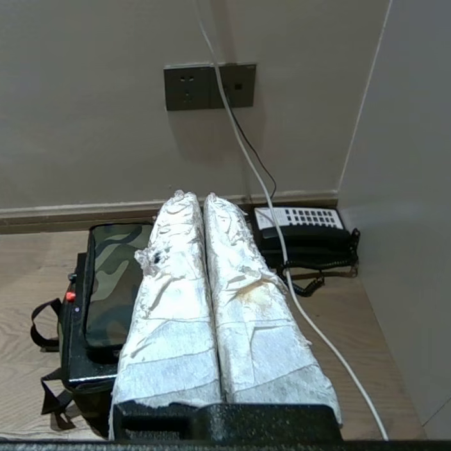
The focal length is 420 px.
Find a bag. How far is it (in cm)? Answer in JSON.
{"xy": [93, 311], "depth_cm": 67.9}
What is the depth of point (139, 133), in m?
0.888
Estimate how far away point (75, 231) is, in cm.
107.6
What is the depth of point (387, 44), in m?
0.733
